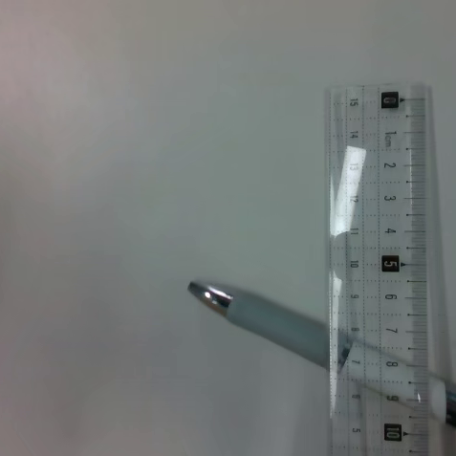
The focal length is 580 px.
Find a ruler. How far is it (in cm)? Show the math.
Pixel: (380, 268)
Edges: (329, 272), (425, 271)
Span in the image = sqrt((425 - 329)^2 + (272 - 271)^2) = 96 px
True span ≈ 3.0 cm
Distance = focal length * true span / span in the image = 580 * 3.0 / 96 = 18.1 cm
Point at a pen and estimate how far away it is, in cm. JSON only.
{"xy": [280, 325], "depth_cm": 19.2}
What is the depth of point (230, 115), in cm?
19.9
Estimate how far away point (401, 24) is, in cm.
18.4
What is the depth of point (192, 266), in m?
0.20
